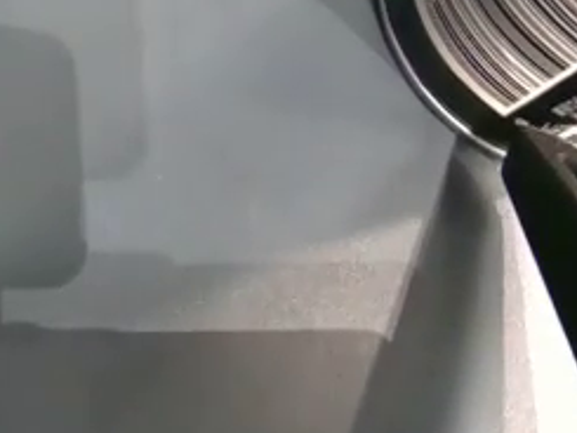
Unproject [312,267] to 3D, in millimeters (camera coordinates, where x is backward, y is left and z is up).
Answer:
(-134, -3, -9)

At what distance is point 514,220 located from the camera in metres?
0.150

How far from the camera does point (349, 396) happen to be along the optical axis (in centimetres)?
13.1

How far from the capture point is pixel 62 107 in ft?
0.427

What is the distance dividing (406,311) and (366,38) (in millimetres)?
51

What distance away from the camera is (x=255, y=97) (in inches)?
5.48

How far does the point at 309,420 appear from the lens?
0.421ft

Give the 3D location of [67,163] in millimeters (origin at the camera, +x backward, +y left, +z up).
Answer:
(-128, 38, 9)

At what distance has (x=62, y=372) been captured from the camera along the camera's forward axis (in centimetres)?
12.0

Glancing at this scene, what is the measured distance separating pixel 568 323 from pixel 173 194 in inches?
2.50

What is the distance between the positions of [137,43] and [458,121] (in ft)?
0.200

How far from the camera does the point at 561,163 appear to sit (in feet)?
0.410

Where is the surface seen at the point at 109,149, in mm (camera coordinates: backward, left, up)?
(-130, 31, 12)

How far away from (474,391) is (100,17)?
3.66 inches

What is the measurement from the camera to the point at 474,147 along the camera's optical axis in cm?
15.1

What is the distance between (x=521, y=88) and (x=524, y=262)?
0.033 meters

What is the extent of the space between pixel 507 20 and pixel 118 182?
6.7cm

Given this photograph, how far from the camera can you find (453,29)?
0.137 metres
